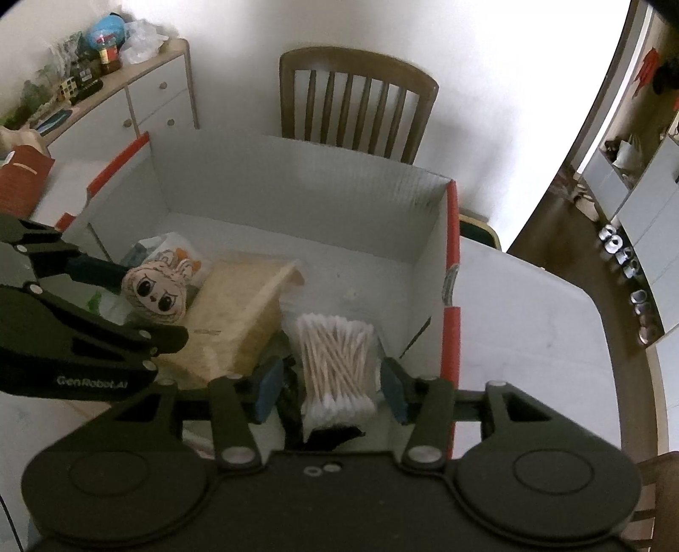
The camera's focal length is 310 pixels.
> Estimate the distance that separates the surface at 253,235 and the surface at 532,248. Spell it out.
one hundred seventy-three centimetres
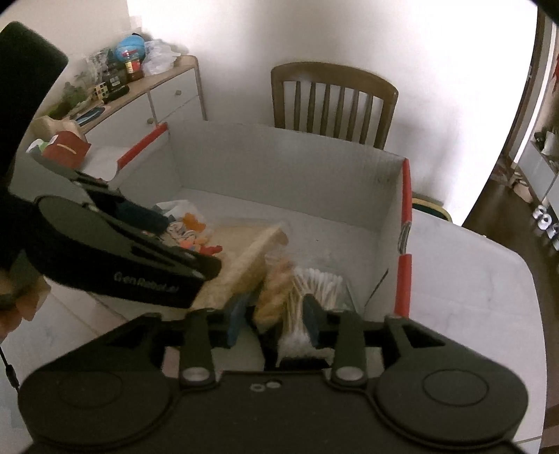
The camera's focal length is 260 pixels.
> Estimate the distance that separates the surface at 313,220 and the surface at 375,111. Spell it out.
seventy-one centimetres
